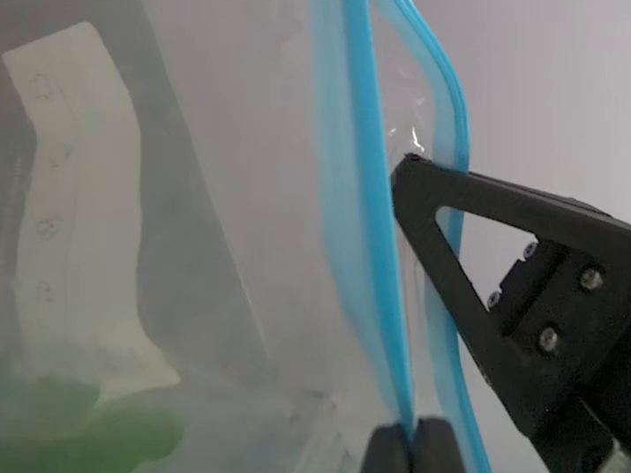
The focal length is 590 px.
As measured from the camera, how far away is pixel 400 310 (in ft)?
0.33

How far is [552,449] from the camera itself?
0.17m

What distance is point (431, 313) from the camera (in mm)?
190

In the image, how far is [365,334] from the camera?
10.0 cm

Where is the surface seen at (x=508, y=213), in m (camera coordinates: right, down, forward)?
(0.058, -0.007, 0.172)

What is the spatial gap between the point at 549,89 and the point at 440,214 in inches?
15.00

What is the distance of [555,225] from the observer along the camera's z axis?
17.0cm

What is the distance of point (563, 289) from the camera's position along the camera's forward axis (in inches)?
6.92

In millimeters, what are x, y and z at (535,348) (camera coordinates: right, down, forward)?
(66, 30, 177)

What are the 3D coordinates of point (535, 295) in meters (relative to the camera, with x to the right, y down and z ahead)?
(0.072, 0.017, 0.191)

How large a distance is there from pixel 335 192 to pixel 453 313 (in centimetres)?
8.9

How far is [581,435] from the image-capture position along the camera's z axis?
0.539 ft

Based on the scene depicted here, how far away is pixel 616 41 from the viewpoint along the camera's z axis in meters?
0.46

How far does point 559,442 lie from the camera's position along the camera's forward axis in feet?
0.56
